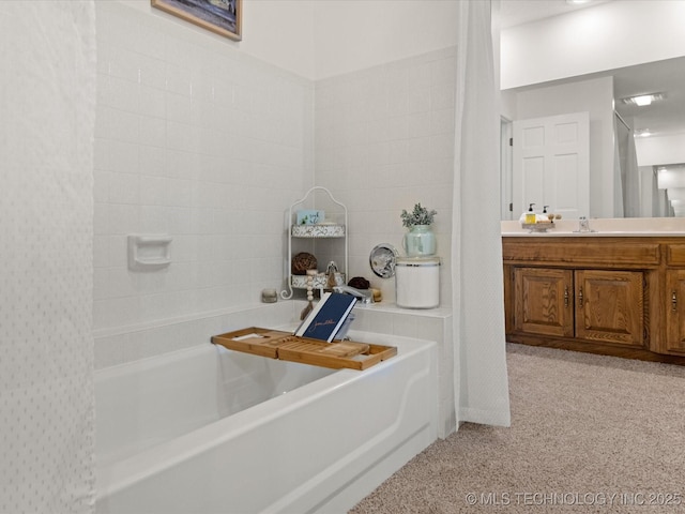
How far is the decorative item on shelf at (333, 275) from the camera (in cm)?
253.1
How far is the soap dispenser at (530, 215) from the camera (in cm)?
406.4
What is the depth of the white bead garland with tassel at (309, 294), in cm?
249.0
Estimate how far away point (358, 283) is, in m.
2.54
